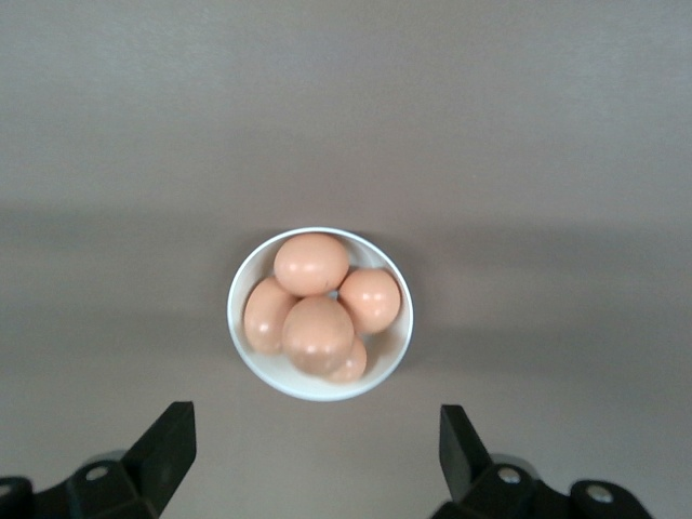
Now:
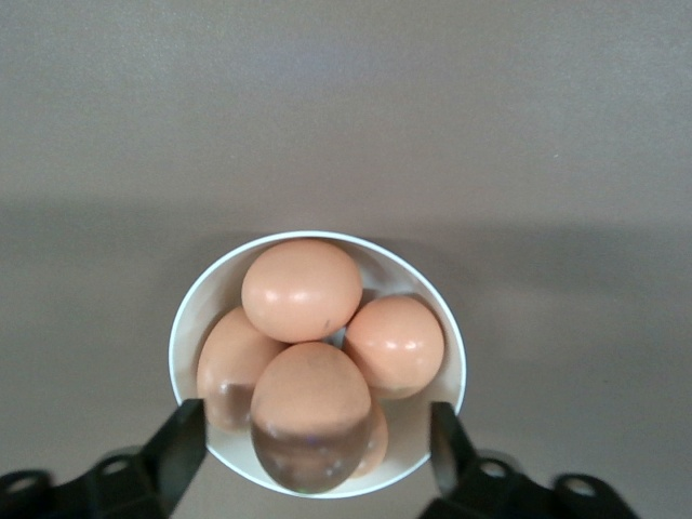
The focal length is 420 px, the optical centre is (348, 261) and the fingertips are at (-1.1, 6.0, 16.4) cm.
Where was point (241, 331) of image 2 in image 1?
[273, 291]
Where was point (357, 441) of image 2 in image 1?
[344, 350]
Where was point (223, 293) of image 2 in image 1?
[259, 268]
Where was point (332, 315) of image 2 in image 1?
[330, 279]
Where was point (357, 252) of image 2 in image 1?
[346, 241]
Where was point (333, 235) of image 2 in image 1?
[330, 230]
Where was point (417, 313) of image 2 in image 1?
[383, 278]
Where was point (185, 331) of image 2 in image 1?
[237, 292]
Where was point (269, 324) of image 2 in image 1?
[292, 285]
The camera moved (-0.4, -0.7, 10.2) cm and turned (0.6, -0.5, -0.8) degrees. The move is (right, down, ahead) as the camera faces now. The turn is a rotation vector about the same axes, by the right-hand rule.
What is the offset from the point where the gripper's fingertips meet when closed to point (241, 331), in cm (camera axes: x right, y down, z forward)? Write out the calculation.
Same point in image 1: (273, 291)
Lens distortion: small
Without the rotation = (273, 291) rotated by (-0.6, 0.5, 0.8) degrees = (276, 294)
Parallax in y = 294 - 331 = -37 px
Pixels from centre = 294 - 261 = 33 px
Depth = (focal length · move down - pixels from centre · move ahead) / parallax = (420 · (-0.7) - 33 · 10.2) / (-37) = (-294 - 336.6) / (-37) = -630.6 / (-37) = 17.0 cm
Right of the camera = (x - centre x) · depth / focal length = (241 - 348) · 17.0 / 420 = -4.3 cm
Down from the camera = (y - centre y) · depth / focal length = (331 - 261) · 17.0 / 420 = 2.8 cm
From the fingertips = (right, down, depth) - fingertips = (-4.3, 2.8, 17.0) - (-1.1, 6.0, 16.4) = (-3.2, -3.2, 0.6) cm
Between the fingers? no
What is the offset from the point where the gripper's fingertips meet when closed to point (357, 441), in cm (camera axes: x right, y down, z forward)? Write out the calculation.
Same point in image 1: (344, 350)
Lens distortion: small
Without the rotation = (344, 350) rotated by (-0.6, 0.5, 0.8) degrees = (346, 355)
Parallax in y = 355 - 441 = -86 px
Pixels from centre = 355 - 261 = 94 px
Depth = (focal length · move down - pixels from centre · move ahead) / parallax = (420 · (-0.7) - 94 · 10.2) / (-86) = (-294 - 958.8) / (-86) = -1252.8 / (-86) = 14.6 cm
Right of the camera = (x - centre x) · depth / focal length = (357 - 348) · 14.6 / 420 = 0.3 cm
Down from the camera = (y - centre y) · depth / focal length = (441 - 261) · 14.6 / 420 = 6.3 cm
From the fingertips = (right, down, depth) - fingertips = (0.3, 6.3, 14.6) - (-1.1, 6.0, 16.4) = (1.4, 0.3, -1.8) cm
Between the fingers? yes
